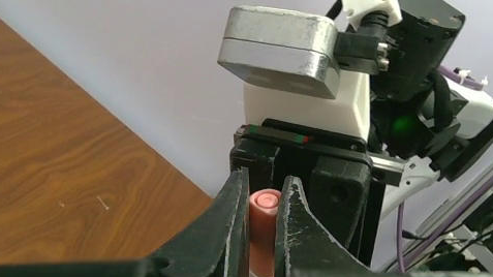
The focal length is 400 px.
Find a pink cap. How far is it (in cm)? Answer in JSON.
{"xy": [264, 203], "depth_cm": 12.8}
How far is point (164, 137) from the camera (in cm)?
83.1
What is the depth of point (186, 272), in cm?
7.0
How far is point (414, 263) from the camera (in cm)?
82.2
